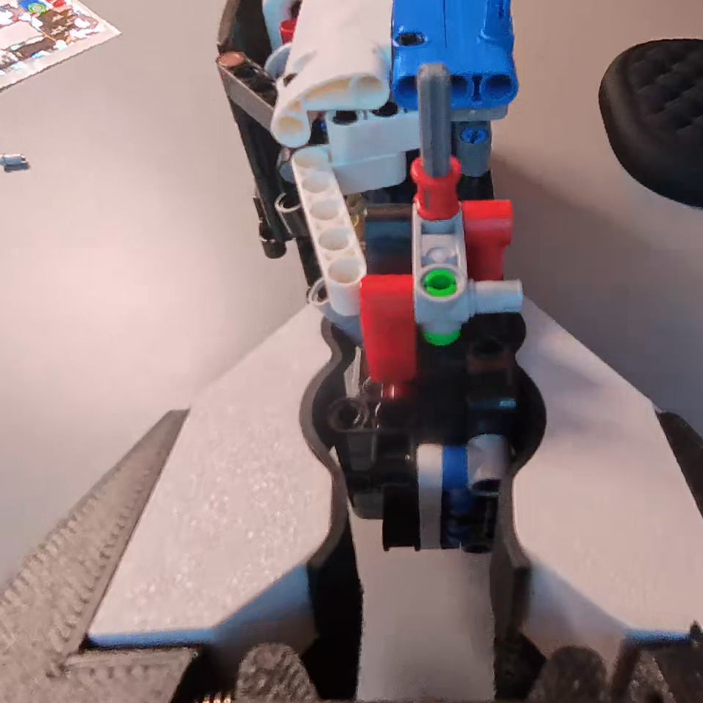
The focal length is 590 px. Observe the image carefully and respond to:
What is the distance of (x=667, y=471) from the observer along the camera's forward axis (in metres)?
0.08

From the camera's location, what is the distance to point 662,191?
0.840ft

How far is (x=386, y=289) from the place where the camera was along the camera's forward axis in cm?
8.8

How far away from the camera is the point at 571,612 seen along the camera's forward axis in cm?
6.4

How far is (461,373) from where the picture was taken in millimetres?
95

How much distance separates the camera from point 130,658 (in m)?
0.07
